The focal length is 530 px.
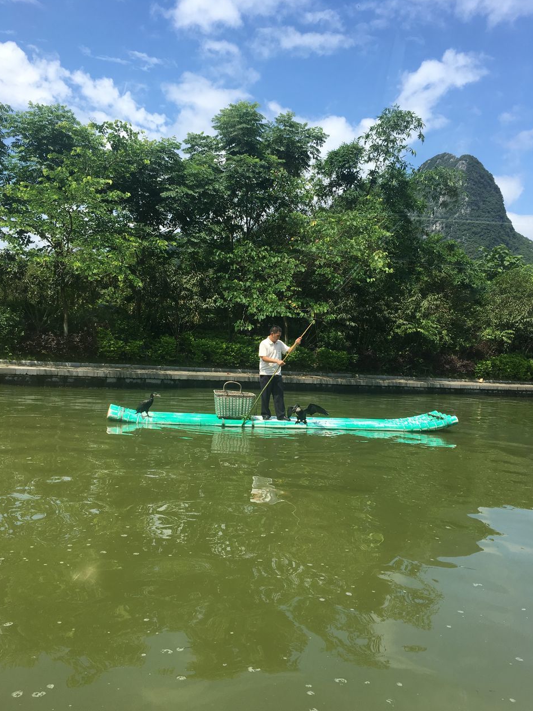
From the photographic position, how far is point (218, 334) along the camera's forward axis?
1716 centimetres

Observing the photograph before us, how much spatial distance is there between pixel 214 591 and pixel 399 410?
854cm

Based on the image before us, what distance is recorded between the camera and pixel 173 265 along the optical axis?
16266 millimetres

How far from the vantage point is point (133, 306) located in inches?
658

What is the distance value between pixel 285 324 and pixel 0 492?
41.9 feet

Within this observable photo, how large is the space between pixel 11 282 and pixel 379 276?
11.1 m

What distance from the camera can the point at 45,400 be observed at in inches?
364

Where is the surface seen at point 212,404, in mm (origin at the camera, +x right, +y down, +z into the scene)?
(-1018, 912, 9905)

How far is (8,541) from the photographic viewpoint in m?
3.13

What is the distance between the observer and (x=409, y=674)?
2114 mm

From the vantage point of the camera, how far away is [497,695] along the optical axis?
6.59 feet

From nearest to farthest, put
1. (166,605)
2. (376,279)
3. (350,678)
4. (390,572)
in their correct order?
(350,678) → (166,605) → (390,572) → (376,279)

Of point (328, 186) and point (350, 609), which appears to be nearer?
point (350, 609)

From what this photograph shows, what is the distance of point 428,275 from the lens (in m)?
19.6

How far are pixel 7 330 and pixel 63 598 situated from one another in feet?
41.7

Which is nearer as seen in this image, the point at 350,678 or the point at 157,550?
the point at 350,678

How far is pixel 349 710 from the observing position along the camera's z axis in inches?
74.8

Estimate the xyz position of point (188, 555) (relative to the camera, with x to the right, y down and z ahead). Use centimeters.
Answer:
(-45, 115, 305)

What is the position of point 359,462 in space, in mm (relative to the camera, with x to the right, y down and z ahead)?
(987, 1129, 5590)

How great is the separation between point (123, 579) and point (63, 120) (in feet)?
49.7

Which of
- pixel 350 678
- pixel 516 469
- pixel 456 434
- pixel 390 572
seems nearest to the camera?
pixel 350 678

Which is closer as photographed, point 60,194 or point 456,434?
point 456,434

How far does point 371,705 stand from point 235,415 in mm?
5338
